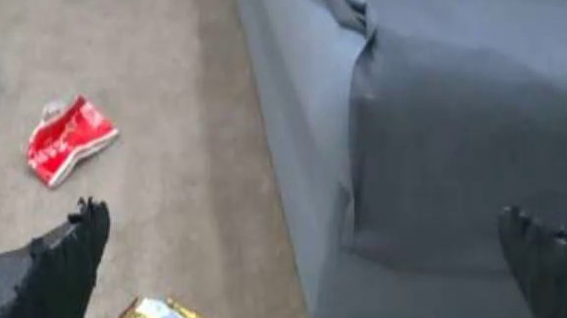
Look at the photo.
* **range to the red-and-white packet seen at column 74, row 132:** 0.82 meters
